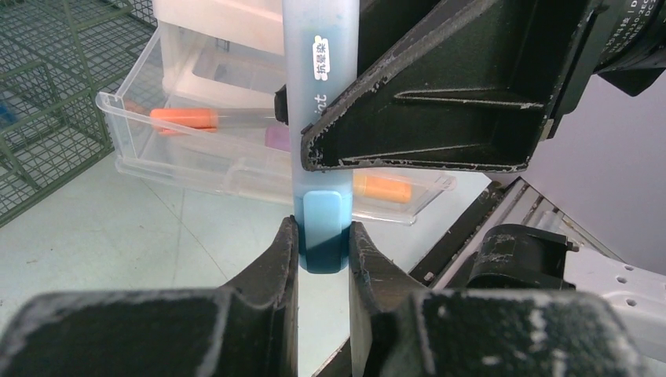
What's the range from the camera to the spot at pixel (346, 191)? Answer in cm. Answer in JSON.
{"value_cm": 13}

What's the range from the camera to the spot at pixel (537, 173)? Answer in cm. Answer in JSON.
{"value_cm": 57}

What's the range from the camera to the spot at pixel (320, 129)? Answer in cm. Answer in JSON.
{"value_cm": 11}

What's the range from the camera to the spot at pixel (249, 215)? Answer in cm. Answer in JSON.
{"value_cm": 39}

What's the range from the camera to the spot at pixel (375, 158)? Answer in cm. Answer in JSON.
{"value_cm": 12}

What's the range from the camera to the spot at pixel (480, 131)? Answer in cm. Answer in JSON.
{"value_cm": 12}

